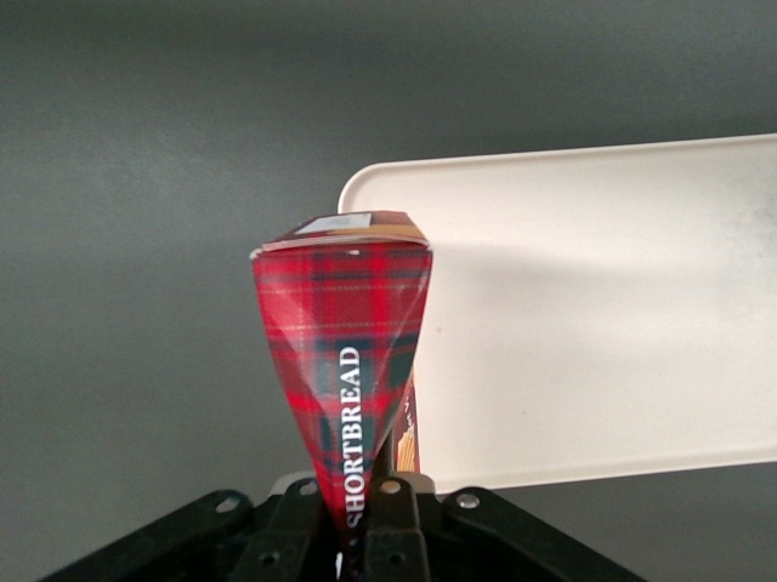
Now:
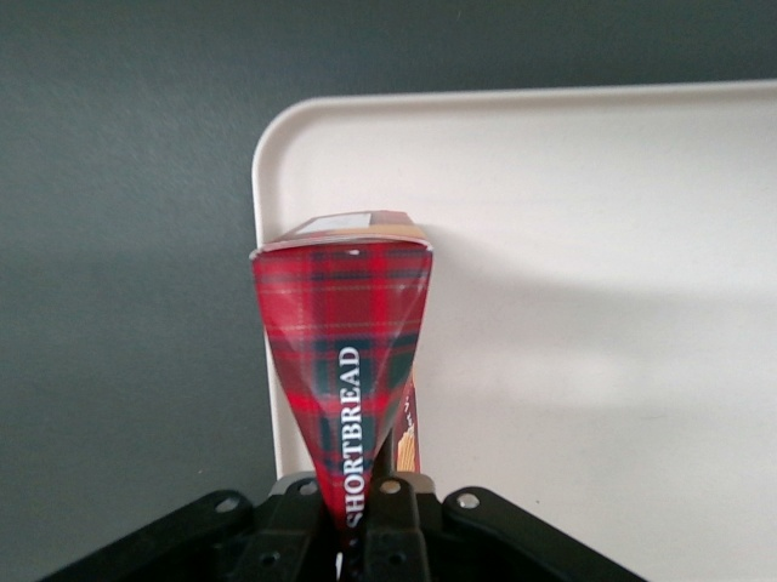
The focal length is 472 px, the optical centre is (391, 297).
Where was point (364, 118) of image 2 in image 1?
[405, 171]
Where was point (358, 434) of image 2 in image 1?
moved
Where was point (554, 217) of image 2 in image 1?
[527, 229]
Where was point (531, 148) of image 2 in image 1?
[511, 186]
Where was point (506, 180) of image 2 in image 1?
[496, 207]
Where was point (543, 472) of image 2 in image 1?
[526, 393]
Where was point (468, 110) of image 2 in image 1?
[470, 164]
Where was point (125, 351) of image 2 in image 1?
[250, 328]
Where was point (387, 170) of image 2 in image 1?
[420, 204]
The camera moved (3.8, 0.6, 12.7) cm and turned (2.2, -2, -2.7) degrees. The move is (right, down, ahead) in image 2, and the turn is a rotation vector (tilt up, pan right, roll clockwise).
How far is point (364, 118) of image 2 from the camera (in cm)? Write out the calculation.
Match in image 1: (405, 171)
Lens distortion: small
Corrected for the turn = (405, 171) rotated by (-2.2, 2, 2.7) degrees = (427, 191)
Parallax in y = 191 - 118 = 73 px
Pixels from centre = 191 - 297 = -106 px
Depth = (focal length · move down - pixels from centre · move ahead) / parallax = (472 · 0.6 - (-106) · 12.7) / 73 = (283.2 - (-1346.2)) / 73 = 1629.4 / 73 = 22.3 cm
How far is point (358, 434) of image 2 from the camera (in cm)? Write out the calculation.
Match in image 1: it moved, so can't triangulate
Depth by eye ≈ 12.0 cm
